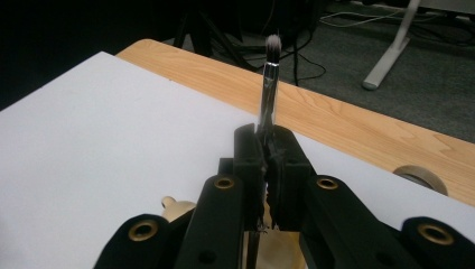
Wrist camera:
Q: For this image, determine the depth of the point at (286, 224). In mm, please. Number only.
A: 80
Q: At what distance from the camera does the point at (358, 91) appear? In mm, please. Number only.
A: 1211
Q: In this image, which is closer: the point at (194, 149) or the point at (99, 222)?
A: point at (99, 222)
